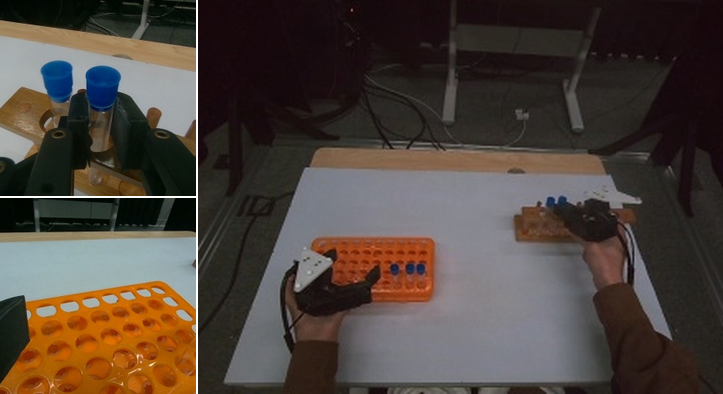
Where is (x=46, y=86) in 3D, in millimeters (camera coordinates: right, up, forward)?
(-27, 6, 92)

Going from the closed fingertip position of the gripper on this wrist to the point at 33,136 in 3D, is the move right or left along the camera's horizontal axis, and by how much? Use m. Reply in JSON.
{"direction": "left", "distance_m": 0.039}

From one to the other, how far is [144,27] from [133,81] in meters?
1.476

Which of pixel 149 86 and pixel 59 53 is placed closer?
pixel 149 86

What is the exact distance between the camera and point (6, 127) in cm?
11.9

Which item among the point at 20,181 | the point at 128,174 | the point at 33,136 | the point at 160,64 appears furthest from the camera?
the point at 160,64

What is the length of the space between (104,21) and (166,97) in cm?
171.1

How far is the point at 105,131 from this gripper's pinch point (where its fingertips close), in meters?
0.028

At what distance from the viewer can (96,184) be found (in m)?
0.155

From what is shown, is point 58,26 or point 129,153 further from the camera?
point 58,26

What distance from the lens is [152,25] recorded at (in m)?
1.653

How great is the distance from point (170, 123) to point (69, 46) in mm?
257

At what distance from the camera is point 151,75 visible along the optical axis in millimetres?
269

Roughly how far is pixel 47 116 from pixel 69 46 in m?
0.283

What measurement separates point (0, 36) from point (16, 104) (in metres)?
0.333

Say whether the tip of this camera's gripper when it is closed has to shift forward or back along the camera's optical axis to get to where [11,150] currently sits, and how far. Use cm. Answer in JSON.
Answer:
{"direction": "forward", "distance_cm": 8.1}

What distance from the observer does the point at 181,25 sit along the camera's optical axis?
1.615 metres

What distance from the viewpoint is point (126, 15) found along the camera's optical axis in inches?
72.35

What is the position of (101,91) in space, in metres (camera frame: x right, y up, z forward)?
(0.001, 0.003, 0.074)

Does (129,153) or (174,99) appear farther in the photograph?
(174,99)

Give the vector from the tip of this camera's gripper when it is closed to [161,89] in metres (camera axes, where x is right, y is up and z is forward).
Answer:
(0.087, 0.018, 0.137)

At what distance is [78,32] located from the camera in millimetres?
412

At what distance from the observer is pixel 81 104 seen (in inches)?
3.25

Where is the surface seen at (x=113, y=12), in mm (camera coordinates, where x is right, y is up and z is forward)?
(156, 904, 1894)

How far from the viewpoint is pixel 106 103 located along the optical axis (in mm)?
78

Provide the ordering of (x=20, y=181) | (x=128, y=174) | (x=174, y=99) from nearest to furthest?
(x=20, y=181) → (x=128, y=174) → (x=174, y=99)

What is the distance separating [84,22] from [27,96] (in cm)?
177.0
